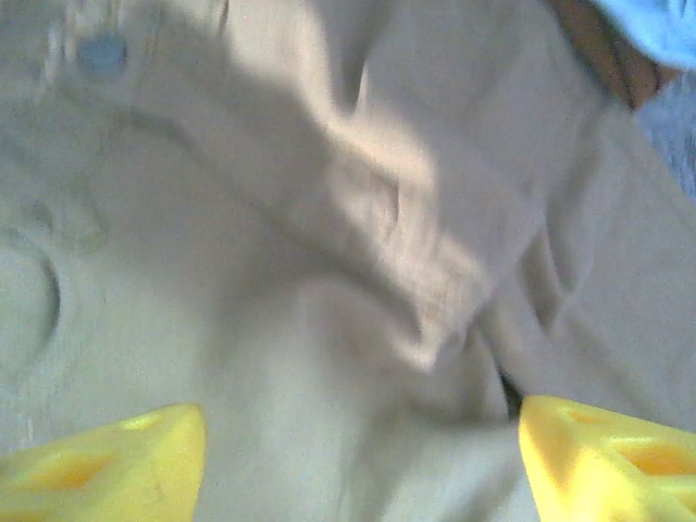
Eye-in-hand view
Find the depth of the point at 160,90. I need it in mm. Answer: Depth: 185 millimetres.
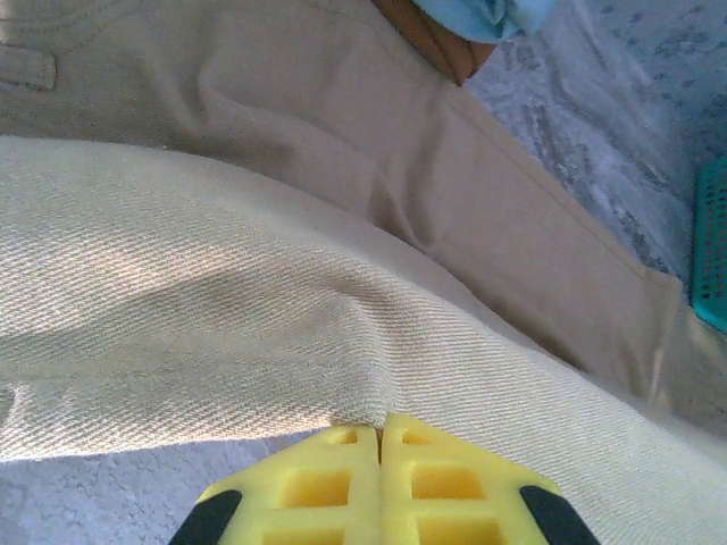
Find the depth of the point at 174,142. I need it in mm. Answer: Depth: 239 millimetres.
